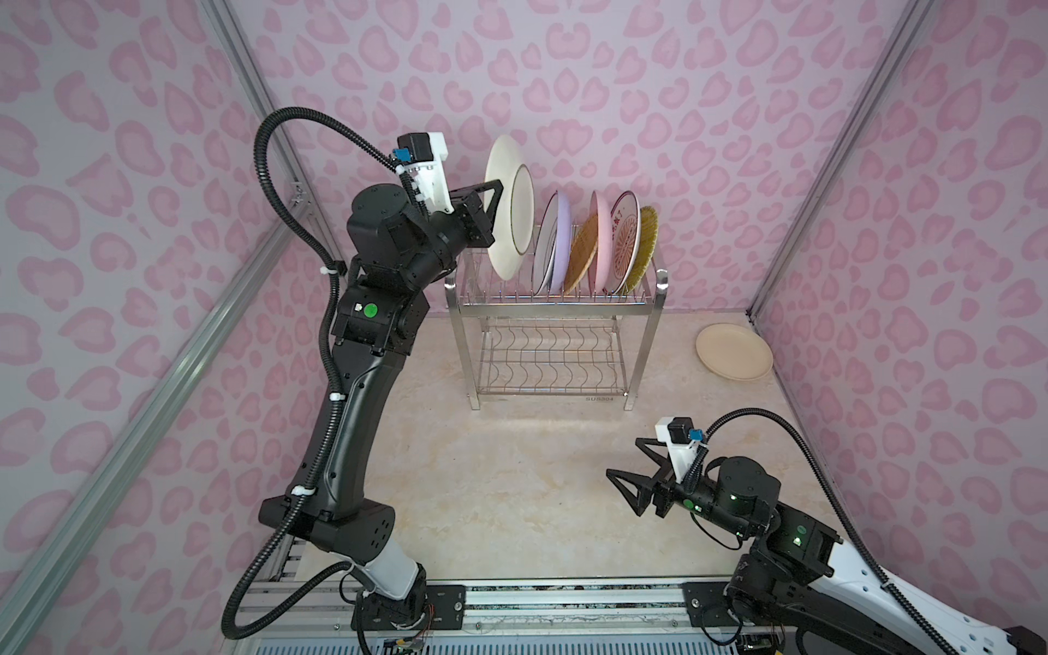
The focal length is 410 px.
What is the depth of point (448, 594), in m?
0.761
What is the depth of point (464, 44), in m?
0.763
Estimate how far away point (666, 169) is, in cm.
93.6
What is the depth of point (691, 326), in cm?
119.8
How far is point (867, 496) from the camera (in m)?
0.862
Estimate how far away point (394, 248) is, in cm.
42.5
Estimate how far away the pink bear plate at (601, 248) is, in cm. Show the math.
Actual size: about 16.8 cm
Edge pixels: (598, 295), (604, 200)
Size in the image = sqrt((604 - 598)^2 + (295 - 200)^2) = 95 px
Distance = focal length * actual size / size in the image = 410 * 16.8 / 95 = 72.5 cm
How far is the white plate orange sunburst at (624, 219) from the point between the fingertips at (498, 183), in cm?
34.5
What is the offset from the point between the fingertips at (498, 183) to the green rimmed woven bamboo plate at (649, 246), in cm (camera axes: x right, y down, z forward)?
25.3, 4.8, 15.8
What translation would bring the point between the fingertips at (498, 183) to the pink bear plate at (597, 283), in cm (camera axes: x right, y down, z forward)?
16.3, 10.9, 17.7
